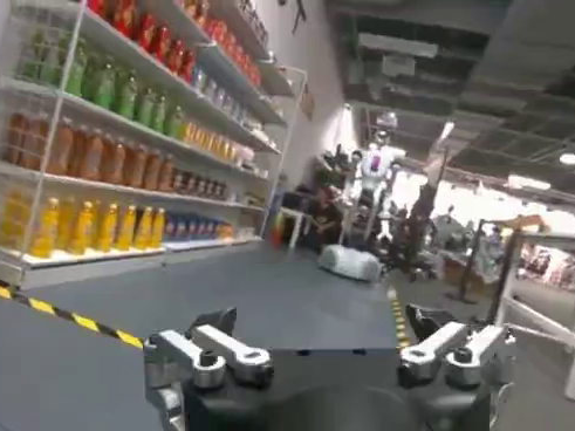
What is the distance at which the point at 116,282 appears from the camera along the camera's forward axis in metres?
1.919

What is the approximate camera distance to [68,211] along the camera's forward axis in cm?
165.9

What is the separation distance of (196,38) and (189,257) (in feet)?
4.804

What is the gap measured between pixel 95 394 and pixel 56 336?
357mm

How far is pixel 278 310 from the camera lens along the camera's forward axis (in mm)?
2102

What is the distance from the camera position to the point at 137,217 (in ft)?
7.190

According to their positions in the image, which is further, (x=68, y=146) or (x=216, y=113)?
(x=216, y=113)

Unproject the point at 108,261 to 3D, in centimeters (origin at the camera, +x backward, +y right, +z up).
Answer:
(-194.0, -87.9, -22.8)

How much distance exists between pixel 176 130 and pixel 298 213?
3357mm

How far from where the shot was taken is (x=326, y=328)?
1975 mm

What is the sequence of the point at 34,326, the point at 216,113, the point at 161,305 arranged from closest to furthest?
the point at 34,326
the point at 161,305
the point at 216,113

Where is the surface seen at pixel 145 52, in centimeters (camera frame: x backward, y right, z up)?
(-171.0, -61.0, 70.4)

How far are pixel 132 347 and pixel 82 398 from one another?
0.336 meters

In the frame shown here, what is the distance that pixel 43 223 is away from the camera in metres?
1.502

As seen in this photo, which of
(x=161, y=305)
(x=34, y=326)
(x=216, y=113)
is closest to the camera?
(x=34, y=326)

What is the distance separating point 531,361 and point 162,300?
221.8cm

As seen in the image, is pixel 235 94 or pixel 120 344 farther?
pixel 235 94

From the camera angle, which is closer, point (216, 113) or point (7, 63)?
point (7, 63)

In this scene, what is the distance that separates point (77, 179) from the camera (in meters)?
1.597

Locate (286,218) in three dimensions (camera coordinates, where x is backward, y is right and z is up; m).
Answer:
(-5.537, -0.010, -0.044)

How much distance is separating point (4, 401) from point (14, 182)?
920 millimetres

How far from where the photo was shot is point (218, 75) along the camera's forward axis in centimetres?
273.3

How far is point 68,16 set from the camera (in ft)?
4.603
